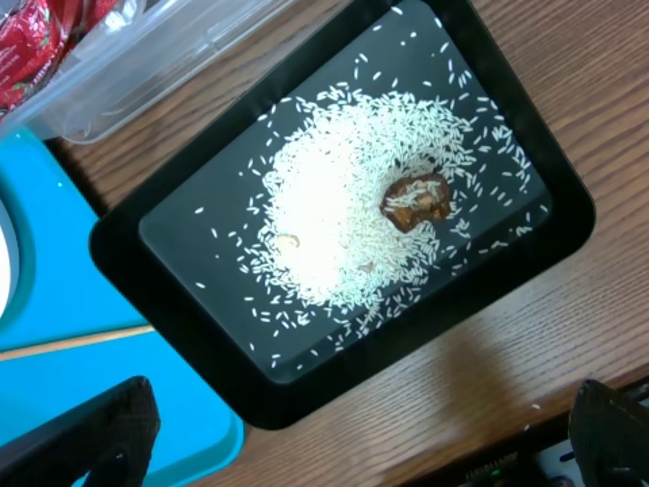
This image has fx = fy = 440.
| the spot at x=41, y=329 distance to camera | 36.3 cm. |
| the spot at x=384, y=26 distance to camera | 25.8 cm. |
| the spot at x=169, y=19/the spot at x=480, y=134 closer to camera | The spot at x=169, y=19. |
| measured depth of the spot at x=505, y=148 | 26.9 cm. |
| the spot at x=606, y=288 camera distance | 29.0 cm. |
